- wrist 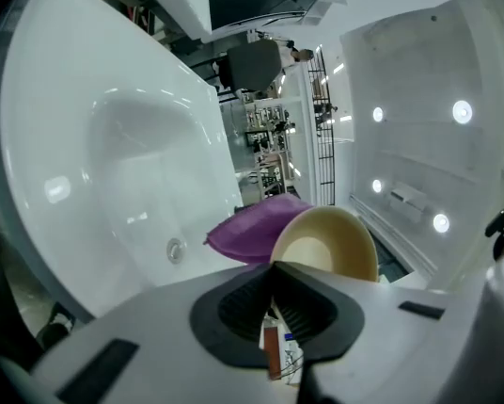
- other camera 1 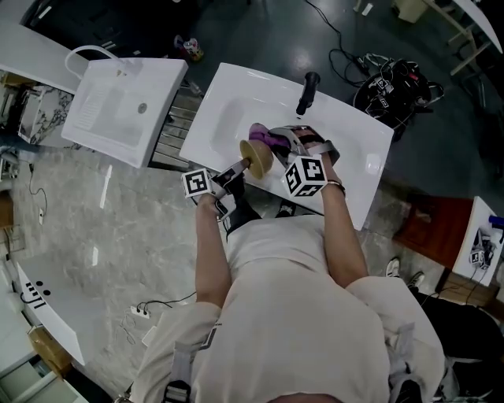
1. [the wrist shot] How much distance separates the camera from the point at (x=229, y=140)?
About 215.3 cm
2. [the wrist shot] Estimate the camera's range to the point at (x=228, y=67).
About 84.3 cm
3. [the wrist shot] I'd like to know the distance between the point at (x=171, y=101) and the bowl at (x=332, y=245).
About 28.4 cm
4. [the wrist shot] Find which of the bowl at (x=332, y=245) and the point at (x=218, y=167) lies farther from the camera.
The point at (x=218, y=167)
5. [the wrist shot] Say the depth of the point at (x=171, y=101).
About 16.4 cm
